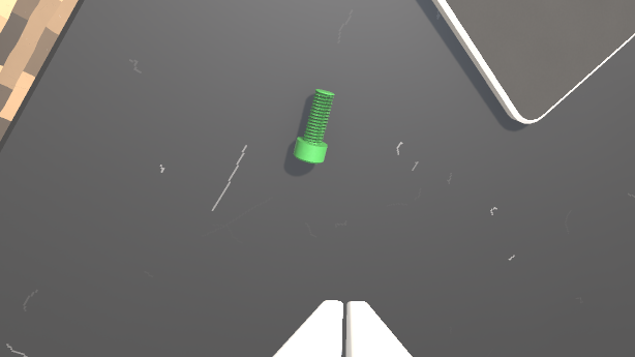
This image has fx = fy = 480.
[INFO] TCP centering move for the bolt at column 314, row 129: Left 0.5 inches / up 0.4 inches.
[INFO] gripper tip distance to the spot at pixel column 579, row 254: 8.2 inches.
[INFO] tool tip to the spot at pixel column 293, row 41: 4.7 inches.
